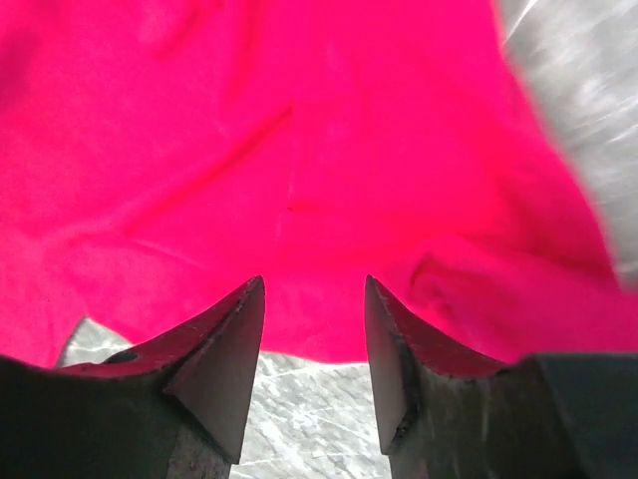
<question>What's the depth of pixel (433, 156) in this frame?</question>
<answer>about 200 mm</answer>
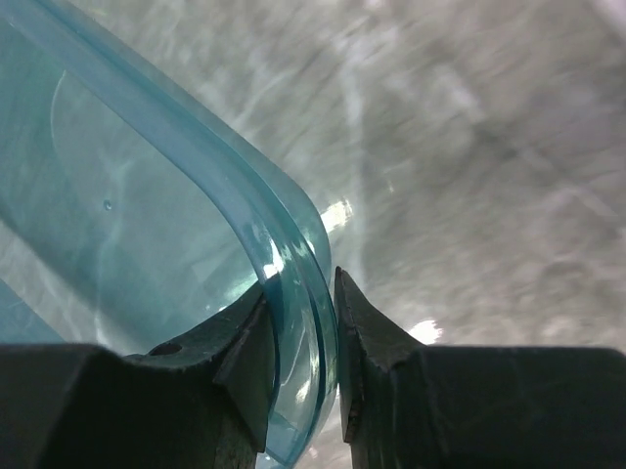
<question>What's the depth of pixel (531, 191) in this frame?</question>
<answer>about 176 mm</answer>
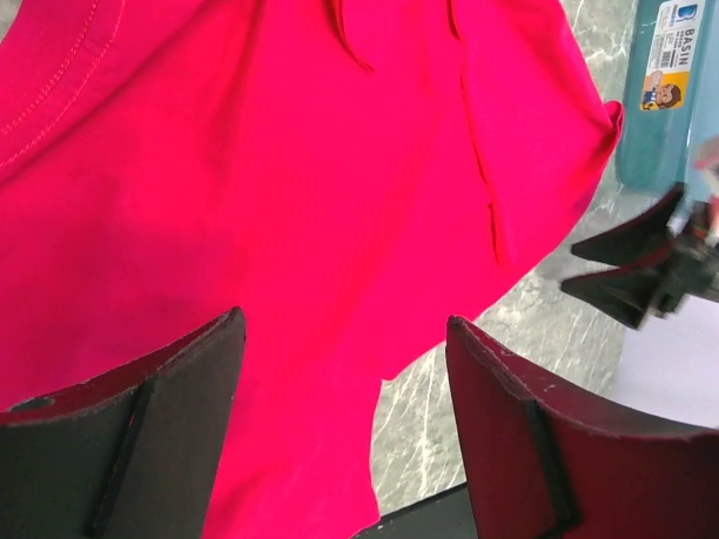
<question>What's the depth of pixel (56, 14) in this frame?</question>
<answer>about 170 mm</answer>
